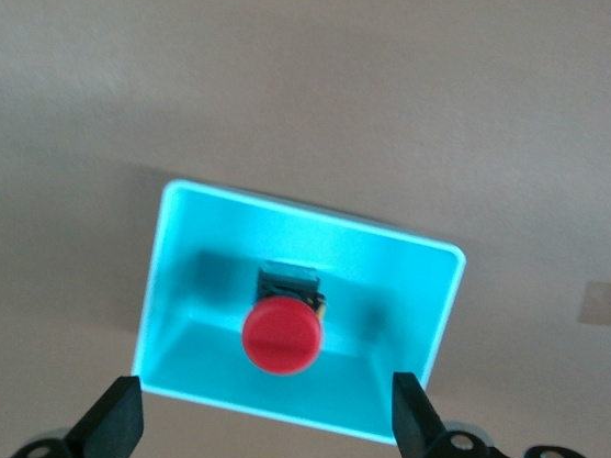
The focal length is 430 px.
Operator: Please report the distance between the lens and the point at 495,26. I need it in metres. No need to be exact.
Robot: Approx. 0.24 m.
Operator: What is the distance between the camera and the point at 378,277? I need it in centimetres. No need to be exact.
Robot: Approx. 27 cm.
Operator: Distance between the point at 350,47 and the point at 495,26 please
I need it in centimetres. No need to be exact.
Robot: Approx. 8 cm.
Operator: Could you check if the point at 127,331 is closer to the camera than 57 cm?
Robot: Yes.
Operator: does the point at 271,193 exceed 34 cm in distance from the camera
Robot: No.
